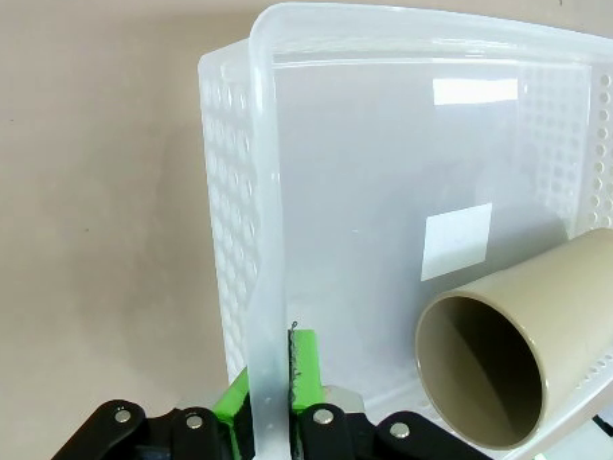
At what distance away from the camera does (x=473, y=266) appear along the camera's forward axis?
0.268m

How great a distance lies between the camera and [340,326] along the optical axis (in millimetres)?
244

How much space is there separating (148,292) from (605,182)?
282 mm

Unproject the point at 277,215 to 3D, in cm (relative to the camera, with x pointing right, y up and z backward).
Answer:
(-0.7, 0.3, -11.3)

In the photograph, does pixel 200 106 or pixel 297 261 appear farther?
pixel 297 261

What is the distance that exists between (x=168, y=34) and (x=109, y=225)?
0.260 feet

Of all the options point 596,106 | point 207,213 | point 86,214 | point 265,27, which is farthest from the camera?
point 596,106

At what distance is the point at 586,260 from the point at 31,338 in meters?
0.282

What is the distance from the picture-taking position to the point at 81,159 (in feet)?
0.565

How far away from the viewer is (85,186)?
0.176m

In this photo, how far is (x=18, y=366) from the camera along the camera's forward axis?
18.4 cm

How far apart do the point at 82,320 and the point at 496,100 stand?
0.230 metres

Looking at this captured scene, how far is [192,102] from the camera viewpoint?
0.184 metres

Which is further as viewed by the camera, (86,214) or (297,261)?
(297,261)

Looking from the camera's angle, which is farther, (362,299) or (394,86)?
(362,299)

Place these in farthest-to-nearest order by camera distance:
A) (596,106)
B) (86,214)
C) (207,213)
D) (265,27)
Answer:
(596,106)
(207,213)
(86,214)
(265,27)

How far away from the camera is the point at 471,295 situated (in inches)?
8.51

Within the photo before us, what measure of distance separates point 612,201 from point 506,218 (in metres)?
0.087

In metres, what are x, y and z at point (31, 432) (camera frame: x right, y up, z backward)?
(-0.132, -0.099, -0.196)

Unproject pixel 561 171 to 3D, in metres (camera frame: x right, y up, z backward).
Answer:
(0.162, 0.037, -0.281)

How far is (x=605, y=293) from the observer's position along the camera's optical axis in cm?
22.9

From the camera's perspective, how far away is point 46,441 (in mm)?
201
